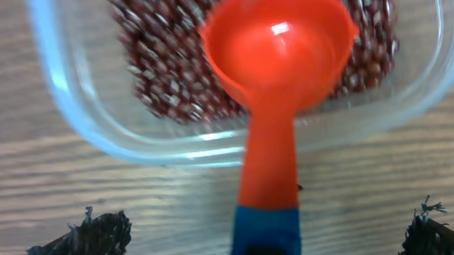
Looking through the gripper camera, what's the vertical distance between the gripper's aim line and the scoop?
5.4 centimeters up

Distance, please: fingertips to the bowl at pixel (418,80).
Approximately 13.8 centimeters

If the gripper moves 4.3 centimeters in the direction it points, is it still short of the scoop, or not? Answer yes or no.
Yes

